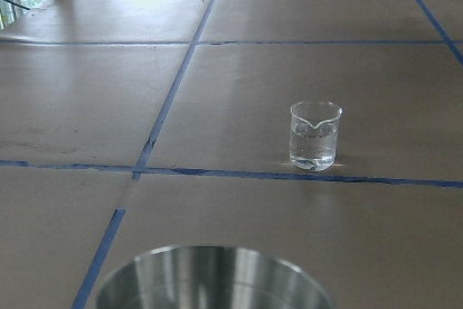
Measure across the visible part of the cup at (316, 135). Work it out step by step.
Real size ≈ 4.5 cm
Opposite edges: (291, 135), (337, 136)
Size in pixels = √((337 - 291)² + (136 - 135)²) = 46 px
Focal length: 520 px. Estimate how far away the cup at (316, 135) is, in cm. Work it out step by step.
Distance = focal length · real size / size in pixels = 520 · 4.5 / 46 = 50.9 cm
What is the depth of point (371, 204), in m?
0.482
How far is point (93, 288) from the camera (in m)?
0.420
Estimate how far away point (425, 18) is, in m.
0.901
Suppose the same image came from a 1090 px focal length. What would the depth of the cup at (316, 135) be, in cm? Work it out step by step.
Distance = focal length · real size / size in pixels = 1090 · 4.5 / 46 = 106.6 cm
